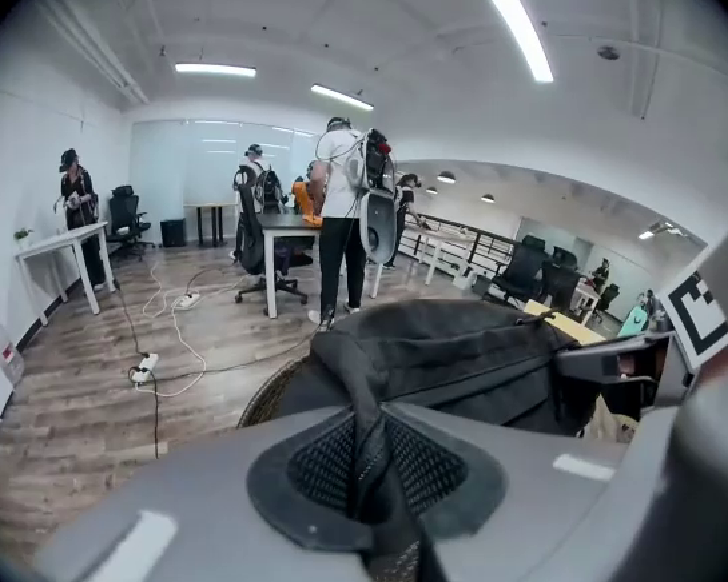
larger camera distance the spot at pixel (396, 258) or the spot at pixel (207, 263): spot at pixel (396, 258)
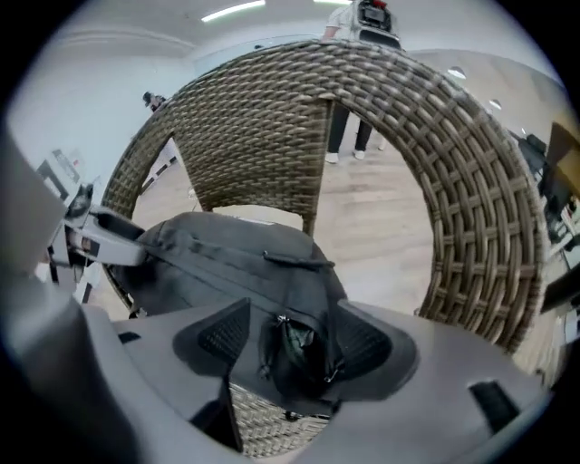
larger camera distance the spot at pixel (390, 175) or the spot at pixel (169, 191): spot at pixel (169, 191)
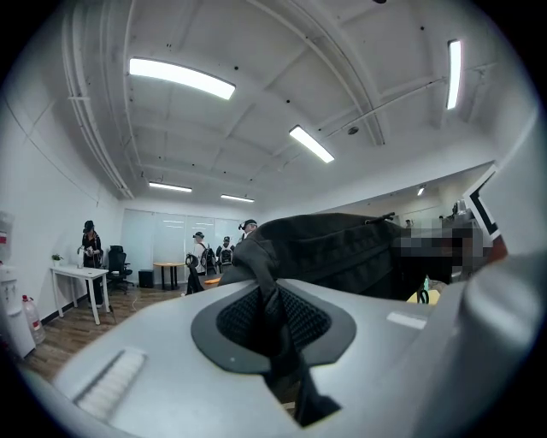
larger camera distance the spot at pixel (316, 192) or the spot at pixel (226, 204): spot at pixel (226, 204)
